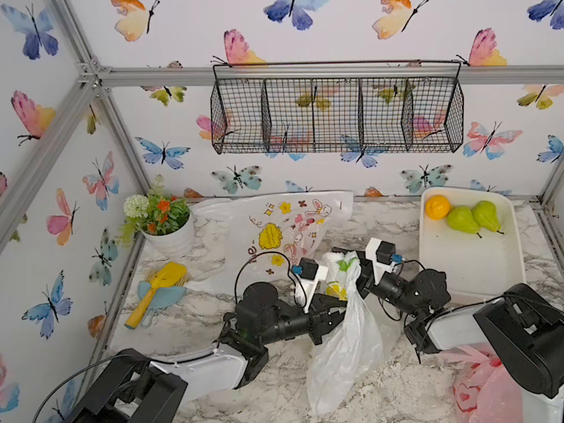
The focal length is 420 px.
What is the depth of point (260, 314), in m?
0.67
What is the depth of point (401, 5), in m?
0.86
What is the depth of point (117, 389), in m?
0.47
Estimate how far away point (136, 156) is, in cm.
113.8
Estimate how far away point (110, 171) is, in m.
1.07
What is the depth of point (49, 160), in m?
0.79
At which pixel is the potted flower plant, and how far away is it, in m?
(165, 222), 1.011 m
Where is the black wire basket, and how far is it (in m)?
(266, 107), 0.993 m
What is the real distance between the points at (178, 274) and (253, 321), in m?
0.48
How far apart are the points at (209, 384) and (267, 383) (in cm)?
34.0
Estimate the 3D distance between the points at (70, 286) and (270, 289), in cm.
50.4
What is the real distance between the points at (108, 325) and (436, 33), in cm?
103.4
